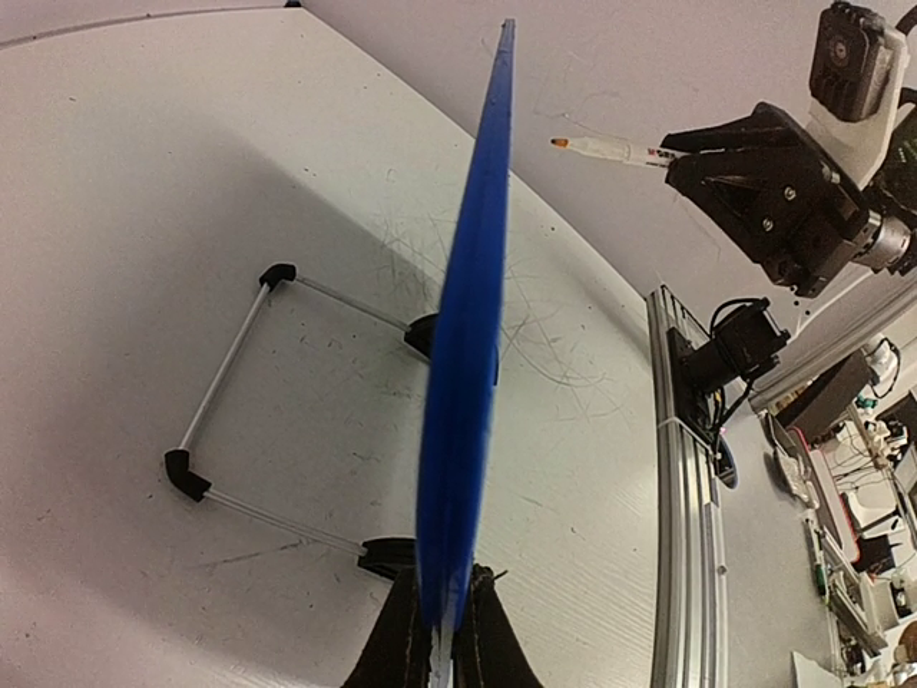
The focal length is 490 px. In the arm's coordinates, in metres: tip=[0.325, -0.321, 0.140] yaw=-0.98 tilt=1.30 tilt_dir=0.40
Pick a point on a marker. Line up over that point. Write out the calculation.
Marker: at (616, 149)
Spot straight below the gripper: (265, 640)
Offset right in the picture ≈ 0.047 m
Offset up in the picture ≈ 0.165 m
Picture right, in the arm's axes = (cos(yaw), sin(yaw)) = (cos(-0.98), sin(-0.98)) = (0.557, -0.830)
Picture up, in the arm's axes = (-sin(yaw), cos(yaw)) = (0.830, 0.557)
Move = offset right × picture right + offset up × picture up = 0.047 × (0.557, -0.830) + 0.165 × (0.830, 0.557) = (0.163, 0.053) m
New position = tip + move = (0.325, -0.321) + (0.163, 0.053) = (0.488, -0.268) m
Length of the move = √(0.163² + 0.053²) = 0.171 m
Lined up to begin with (within 0.02 m)? 0.171 ≥ 0.02, so no
